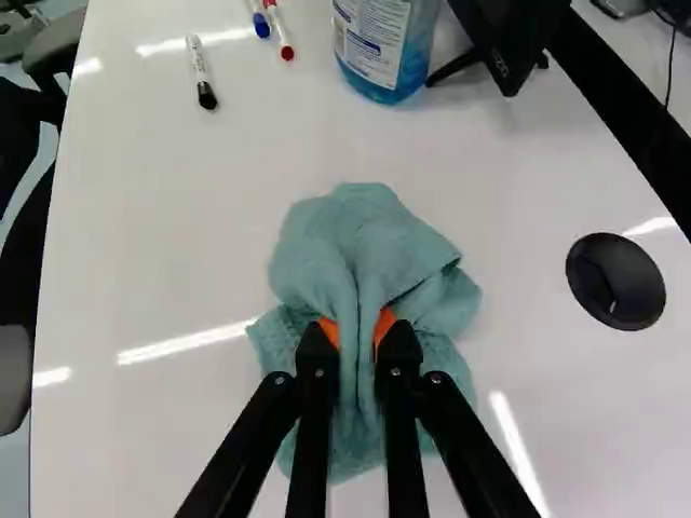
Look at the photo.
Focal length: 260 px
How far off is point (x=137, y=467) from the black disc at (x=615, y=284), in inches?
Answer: 16.2 in
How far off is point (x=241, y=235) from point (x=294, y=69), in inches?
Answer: 8.9 in
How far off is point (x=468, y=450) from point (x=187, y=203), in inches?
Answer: 11.5 in
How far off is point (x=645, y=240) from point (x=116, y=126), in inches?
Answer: 22.3 in
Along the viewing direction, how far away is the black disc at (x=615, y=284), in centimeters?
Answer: 22.2 cm
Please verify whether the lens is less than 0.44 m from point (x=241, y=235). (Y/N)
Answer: Y
